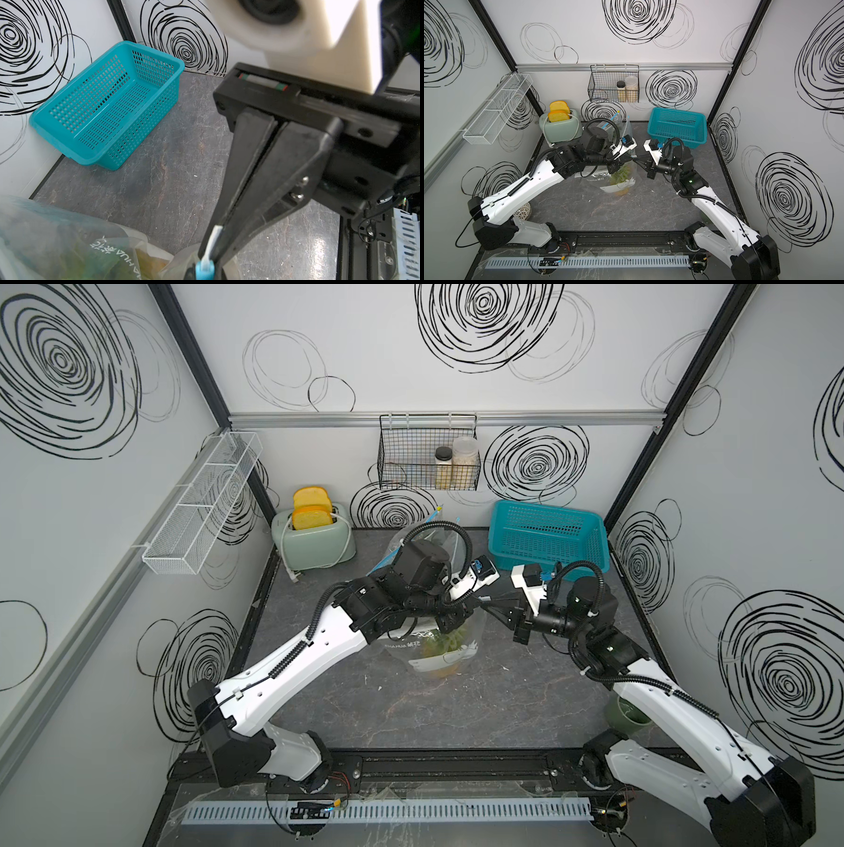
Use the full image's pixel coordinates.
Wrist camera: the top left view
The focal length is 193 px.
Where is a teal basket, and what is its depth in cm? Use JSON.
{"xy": [108, 108], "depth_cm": 61.4}
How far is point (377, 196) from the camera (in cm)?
10.2
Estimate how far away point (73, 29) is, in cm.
52.9
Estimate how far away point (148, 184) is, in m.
0.480
